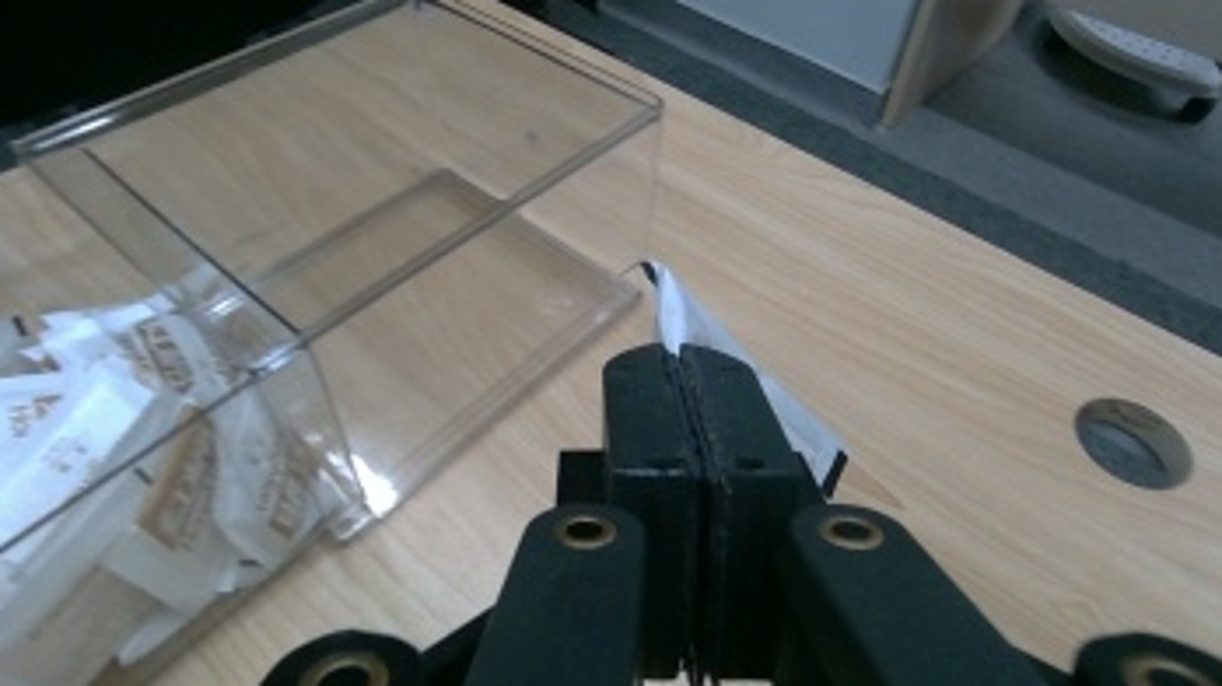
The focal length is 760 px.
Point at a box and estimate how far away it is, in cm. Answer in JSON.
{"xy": [341, 243], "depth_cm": 40.9}
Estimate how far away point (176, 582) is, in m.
0.246
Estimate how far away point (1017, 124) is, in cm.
161.4
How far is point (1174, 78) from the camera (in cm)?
156.9
